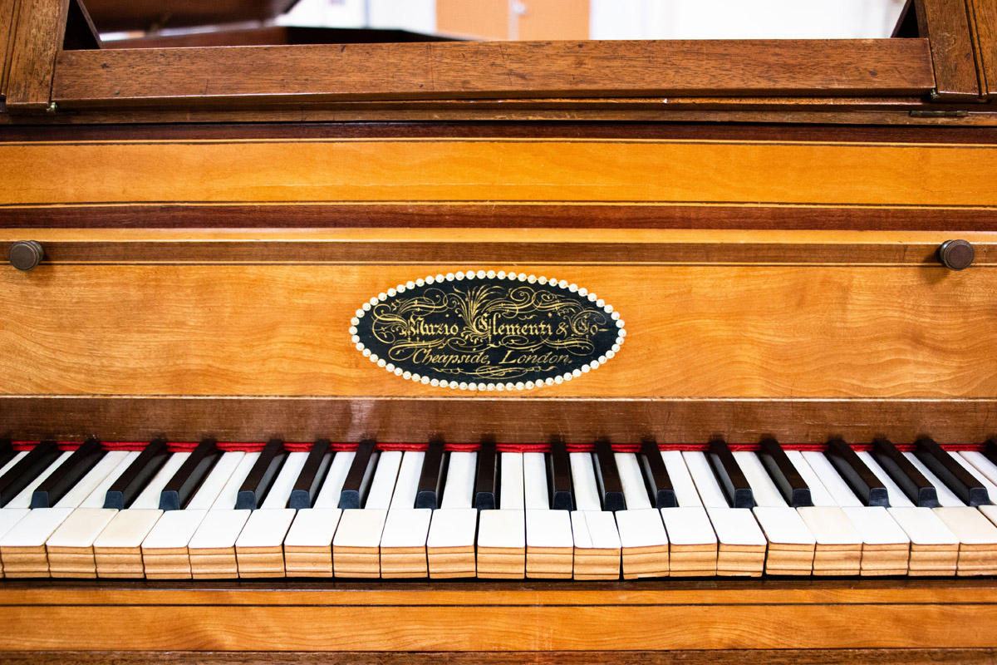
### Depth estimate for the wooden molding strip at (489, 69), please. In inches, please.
16.8

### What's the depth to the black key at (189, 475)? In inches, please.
16.4

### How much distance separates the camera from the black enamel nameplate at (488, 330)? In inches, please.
17.3

